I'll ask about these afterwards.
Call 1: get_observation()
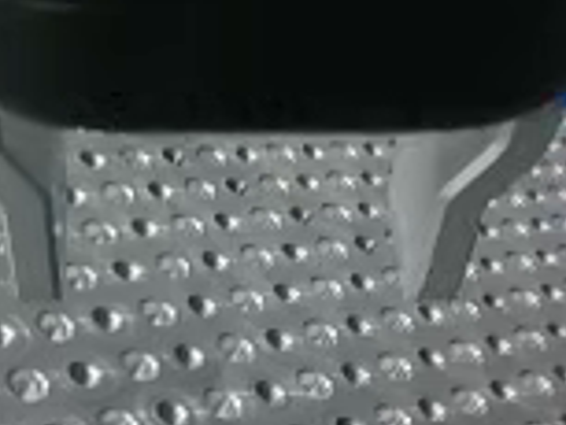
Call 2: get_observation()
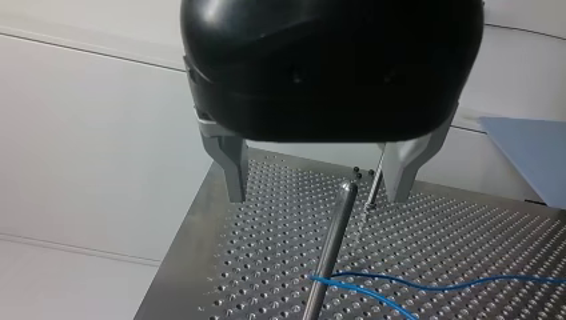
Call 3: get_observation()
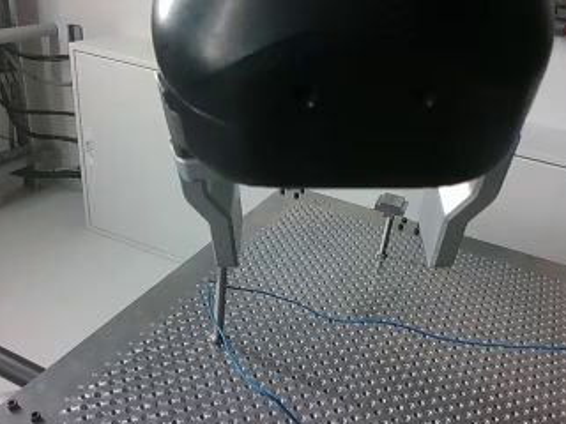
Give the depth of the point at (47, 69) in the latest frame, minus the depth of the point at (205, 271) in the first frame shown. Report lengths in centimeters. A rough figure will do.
185
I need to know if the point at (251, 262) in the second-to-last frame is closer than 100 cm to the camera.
yes
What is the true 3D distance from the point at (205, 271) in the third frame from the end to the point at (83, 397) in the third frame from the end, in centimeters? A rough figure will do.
6
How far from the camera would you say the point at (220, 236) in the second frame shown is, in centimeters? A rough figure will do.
46
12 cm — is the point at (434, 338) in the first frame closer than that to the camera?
no
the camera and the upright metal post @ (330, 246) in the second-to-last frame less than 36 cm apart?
yes
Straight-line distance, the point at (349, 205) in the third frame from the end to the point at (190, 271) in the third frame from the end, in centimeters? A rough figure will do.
8
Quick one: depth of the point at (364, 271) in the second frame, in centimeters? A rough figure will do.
46
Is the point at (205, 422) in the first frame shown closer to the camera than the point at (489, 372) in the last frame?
yes
